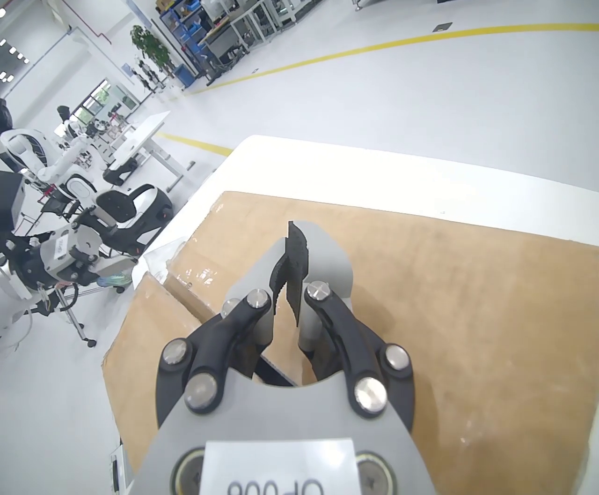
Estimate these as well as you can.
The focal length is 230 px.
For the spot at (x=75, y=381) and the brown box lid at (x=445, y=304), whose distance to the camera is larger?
the spot at (x=75, y=381)
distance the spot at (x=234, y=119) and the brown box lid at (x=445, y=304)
9.7 ft
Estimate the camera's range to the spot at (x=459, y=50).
4.4 ft
